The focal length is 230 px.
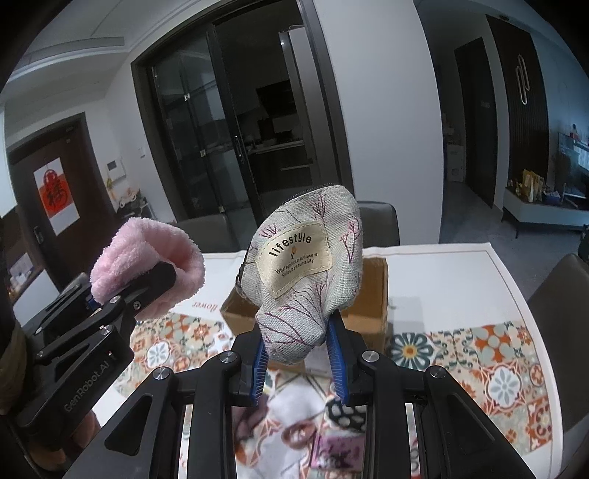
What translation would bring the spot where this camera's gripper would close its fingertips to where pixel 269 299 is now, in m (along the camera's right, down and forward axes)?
(-0.014, -0.015, -0.025)

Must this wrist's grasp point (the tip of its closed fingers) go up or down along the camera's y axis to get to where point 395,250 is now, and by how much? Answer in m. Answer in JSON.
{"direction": "up", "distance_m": 0.046}

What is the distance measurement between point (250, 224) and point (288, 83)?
2.37 metres

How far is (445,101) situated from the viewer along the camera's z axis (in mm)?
2250

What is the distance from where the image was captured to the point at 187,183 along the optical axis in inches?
69.34

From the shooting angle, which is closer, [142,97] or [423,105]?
[423,105]

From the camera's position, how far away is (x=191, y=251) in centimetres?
14.2

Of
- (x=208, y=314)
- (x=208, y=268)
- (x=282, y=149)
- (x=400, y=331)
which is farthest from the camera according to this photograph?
(x=282, y=149)

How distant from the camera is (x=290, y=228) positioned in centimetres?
12.1

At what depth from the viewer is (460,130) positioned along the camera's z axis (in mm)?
2296

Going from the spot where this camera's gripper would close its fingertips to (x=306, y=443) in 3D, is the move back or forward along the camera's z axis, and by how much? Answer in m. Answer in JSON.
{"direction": "forward", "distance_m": 0.118}

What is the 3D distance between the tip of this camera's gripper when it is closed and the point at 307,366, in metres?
0.24

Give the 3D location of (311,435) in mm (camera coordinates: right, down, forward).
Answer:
(20, 265, 253)

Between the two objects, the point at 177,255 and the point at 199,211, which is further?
the point at 199,211

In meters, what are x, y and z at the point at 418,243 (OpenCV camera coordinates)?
(0.839, -0.076, 1.428)

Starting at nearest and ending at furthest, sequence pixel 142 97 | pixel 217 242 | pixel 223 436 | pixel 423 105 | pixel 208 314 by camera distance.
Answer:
pixel 223 436 → pixel 208 314 → pixel 217 242 → pixel 423 105 → pixel 142 97

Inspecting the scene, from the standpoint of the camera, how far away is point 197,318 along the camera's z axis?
20.70 inches

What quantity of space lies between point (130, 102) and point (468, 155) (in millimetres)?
4084

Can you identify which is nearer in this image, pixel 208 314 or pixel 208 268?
pixel 208 314

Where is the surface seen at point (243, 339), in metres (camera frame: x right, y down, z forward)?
(-0.024, 0.037, 0.091)

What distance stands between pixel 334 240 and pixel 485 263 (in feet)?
1.89

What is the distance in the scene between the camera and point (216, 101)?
1.28 metres

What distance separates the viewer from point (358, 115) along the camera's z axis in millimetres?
1071

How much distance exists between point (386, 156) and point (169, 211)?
1843 mm

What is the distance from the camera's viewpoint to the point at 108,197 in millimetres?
1560

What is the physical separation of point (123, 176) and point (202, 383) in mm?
2536

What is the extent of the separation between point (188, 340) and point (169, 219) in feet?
5.92
